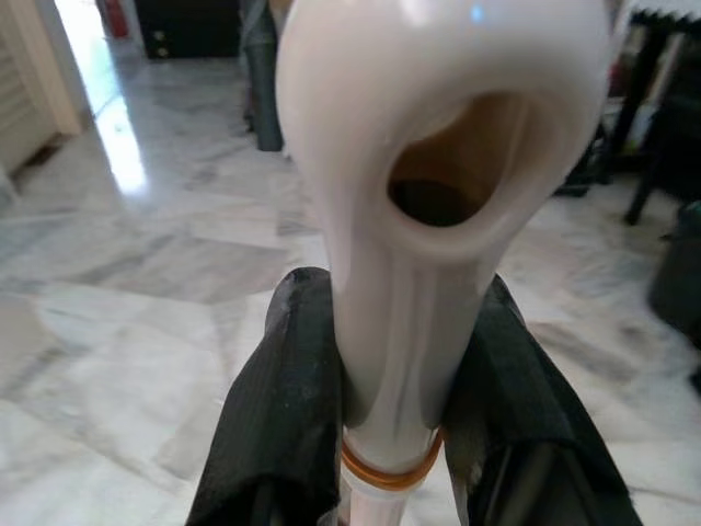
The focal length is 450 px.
The camera is separated from the surface at [471, 352] by 0.073 m.
Going straight from the surface at [317, 366] to the surface at [530, 210] covers 0.037 m.
In this image, the depth of the surface at [443, 134] is roughly 0.062 m.
Comparing the surface at [492, 273] with the surface at [386, 482], the nearer to the camera is the surface at [492, 273].
The surface at [530, 210] appears at a camera distance of 0.061 m.
The 3D distance between the surface at [386, 482] and the surface at [492, 273] comes to 0.056 m.
The estimated depth of the surface at [317, 366] from the camera is 0.065 m.
